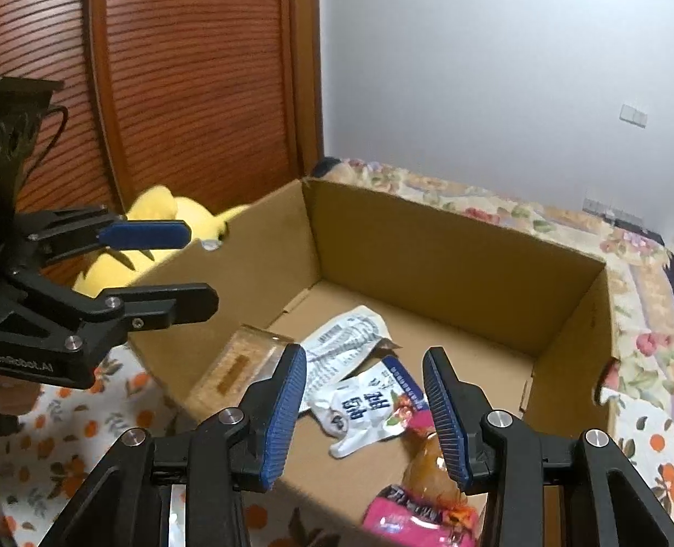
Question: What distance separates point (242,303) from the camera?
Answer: 31.4 cm

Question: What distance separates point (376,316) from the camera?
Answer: 32.9 cm

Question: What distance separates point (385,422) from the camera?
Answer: 24.0 cm

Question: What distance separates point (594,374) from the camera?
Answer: 15.1 cm

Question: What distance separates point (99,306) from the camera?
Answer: 11.1 cm

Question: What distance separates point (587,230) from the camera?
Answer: 96.9 cm

